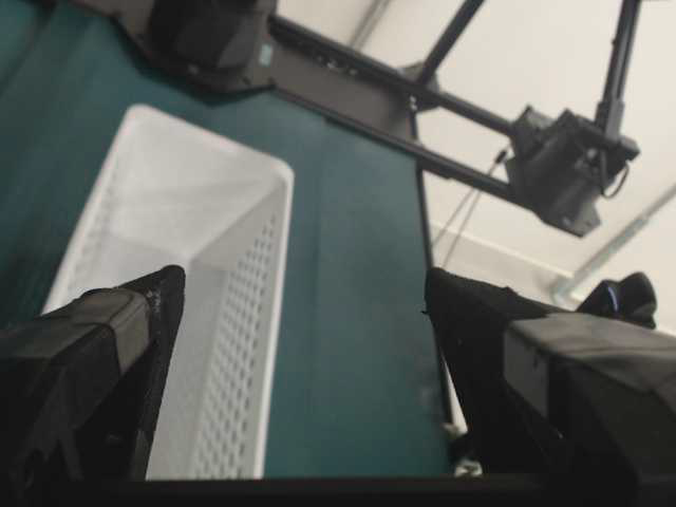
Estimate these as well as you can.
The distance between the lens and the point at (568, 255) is 2.0 m.
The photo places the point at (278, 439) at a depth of 0.5 m.
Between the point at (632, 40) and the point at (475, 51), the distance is 0.8 m.
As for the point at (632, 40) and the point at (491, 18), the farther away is the point at (491, 18).
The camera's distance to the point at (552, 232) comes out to 1.9 m.
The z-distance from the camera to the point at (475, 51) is 1.5 m.
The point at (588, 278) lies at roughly 2.0 m from the camera.
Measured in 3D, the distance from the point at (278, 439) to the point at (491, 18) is 1.2 m.
